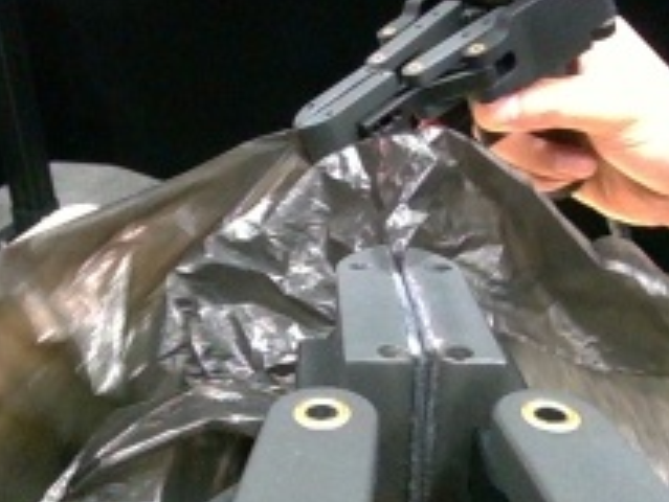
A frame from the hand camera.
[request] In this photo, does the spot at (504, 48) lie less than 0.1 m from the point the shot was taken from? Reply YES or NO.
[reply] NO
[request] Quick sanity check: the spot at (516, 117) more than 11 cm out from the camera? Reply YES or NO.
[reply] YES
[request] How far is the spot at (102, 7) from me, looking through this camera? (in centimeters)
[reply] 154.8 cm
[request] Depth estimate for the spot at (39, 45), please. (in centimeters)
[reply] 166.3 cm
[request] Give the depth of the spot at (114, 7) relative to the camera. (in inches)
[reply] 60.4 in
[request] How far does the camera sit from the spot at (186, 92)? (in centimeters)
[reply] 159.0 cm
